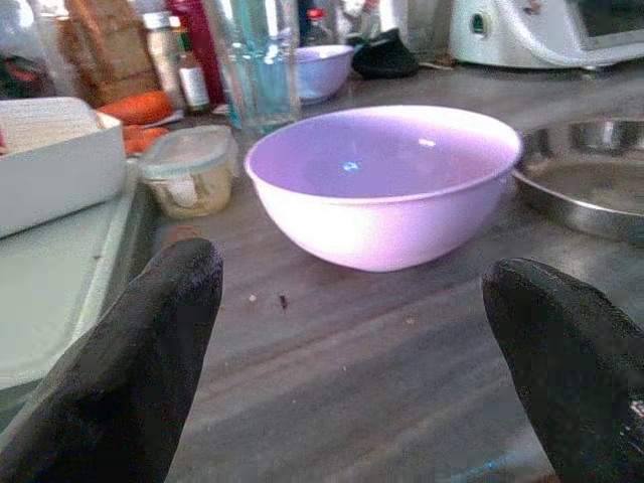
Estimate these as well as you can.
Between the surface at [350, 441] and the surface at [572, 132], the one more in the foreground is the surface at [350, 441].
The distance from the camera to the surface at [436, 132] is 26.0 cm.
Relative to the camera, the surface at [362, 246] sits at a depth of 18.2 cm.
